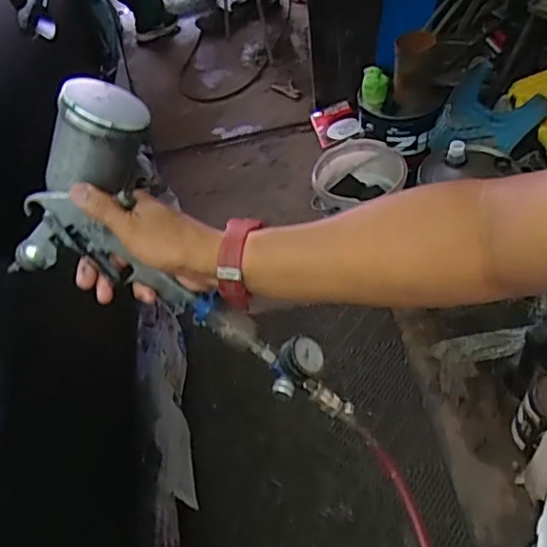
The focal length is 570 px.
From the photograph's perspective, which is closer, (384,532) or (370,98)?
(384,532)

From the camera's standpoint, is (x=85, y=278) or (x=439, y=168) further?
(x=439, y=168)

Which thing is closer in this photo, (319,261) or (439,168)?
(319,261)

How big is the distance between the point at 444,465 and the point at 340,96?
1554 millimetres

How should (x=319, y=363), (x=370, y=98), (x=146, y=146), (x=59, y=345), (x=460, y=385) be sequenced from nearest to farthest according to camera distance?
(x=319, y=363) → (x=59, y=345) → (x=460, y=385) → (x=370, y=98) → (x=146, y=146)

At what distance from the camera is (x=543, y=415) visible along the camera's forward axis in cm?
133.6

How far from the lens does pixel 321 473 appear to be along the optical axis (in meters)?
1.506

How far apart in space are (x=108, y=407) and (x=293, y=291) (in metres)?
0.915

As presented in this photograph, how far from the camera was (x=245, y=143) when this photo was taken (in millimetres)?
2514

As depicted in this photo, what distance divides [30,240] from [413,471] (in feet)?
4.100

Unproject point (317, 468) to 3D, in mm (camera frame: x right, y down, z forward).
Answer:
(118, 518, 1510)

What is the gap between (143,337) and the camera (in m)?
1.383

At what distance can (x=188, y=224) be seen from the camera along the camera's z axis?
50.1 centimetres

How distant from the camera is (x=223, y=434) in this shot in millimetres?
1567

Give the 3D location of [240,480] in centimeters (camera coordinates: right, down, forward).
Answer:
(-8.8, 55.5, 151.8)

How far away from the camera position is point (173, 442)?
1390 millimetres

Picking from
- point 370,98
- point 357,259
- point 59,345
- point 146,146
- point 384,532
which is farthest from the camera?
point 146,146

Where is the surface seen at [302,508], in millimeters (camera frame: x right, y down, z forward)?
(76, 613, 1479)

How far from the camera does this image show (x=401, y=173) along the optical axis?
1861 millimetres

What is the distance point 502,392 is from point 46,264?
1373 mm

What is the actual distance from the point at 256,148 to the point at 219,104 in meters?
0.439

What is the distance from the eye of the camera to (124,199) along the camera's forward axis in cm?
49.8

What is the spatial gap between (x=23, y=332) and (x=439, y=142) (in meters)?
1.330
